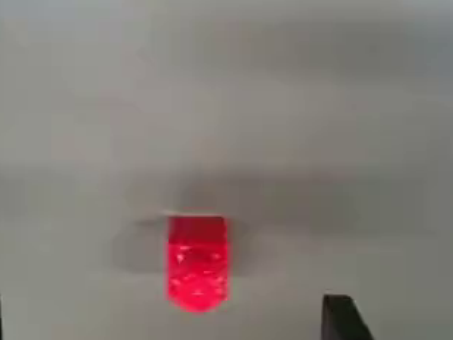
width of the red block @ <197, 245> (m): 0.030
the red block @ <197, 245> len (m): 0.051
sensor-to-red block @ <197, 245> distance (m): 0.282
